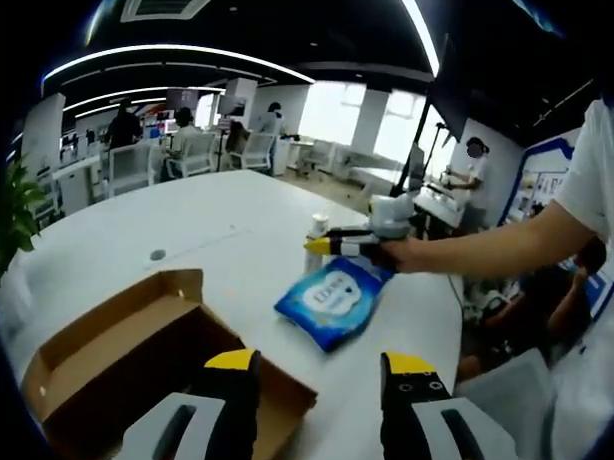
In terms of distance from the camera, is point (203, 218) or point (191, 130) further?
point (191, 130)

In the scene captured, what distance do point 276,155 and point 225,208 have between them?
3.419 m

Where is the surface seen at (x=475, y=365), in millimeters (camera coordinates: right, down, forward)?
(617, 477, 467)

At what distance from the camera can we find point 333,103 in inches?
173.70

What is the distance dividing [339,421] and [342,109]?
5.249 metres

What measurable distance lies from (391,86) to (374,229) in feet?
15.999

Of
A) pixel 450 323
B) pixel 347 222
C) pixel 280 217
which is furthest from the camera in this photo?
pixel 347 222

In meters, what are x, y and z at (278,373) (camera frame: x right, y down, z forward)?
(-0.027, 0.125, 0.154)

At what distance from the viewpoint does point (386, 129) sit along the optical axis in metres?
4.007

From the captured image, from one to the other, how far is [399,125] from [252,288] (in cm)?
467.9

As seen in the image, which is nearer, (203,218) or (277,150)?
(203,218)

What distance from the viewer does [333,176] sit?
4706mm

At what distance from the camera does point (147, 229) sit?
46.0cm

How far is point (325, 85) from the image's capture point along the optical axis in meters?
4.357

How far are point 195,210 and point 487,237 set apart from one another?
0.743 metres

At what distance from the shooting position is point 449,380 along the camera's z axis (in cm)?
22.3

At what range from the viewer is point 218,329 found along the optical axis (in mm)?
189

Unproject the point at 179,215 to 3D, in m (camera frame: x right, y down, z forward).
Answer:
(-0.385, -0.054, 0.557)

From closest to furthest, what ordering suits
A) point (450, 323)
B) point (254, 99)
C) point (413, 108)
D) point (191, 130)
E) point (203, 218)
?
point (450, 323) → point (203, 218) → point (191, 130) → point (413, 108) → point (254, 99)

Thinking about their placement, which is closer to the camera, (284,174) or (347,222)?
(347,222)

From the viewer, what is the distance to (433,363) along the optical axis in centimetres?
25.7

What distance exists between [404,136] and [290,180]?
101.84 inches

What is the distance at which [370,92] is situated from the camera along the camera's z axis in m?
3.900
